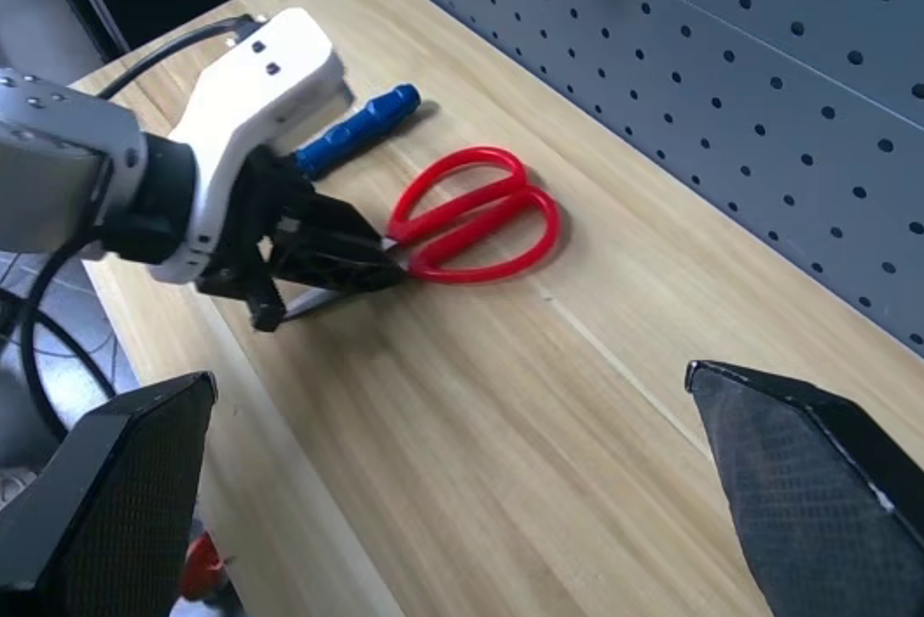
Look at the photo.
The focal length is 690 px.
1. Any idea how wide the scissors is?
8.5 centimeters
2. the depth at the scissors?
37.3 centimeters
